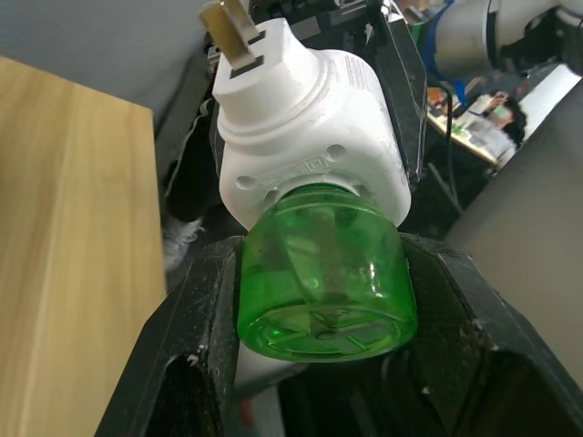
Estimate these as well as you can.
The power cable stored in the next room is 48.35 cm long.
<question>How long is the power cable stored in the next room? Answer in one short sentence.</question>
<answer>The power cable is 48.35 cm long.</answer>
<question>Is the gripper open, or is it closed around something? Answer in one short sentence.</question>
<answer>The gripper is partly open, with its jaws on either side of an object.</answer>
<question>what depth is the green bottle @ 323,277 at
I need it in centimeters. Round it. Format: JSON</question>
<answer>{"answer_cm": 7}</answer>
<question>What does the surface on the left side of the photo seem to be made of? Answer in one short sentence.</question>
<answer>It seems to be made of light-coloured wood.</answer>
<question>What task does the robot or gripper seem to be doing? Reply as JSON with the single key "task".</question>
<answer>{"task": "holding or moving a white plug-in device with a green container"}</answer>
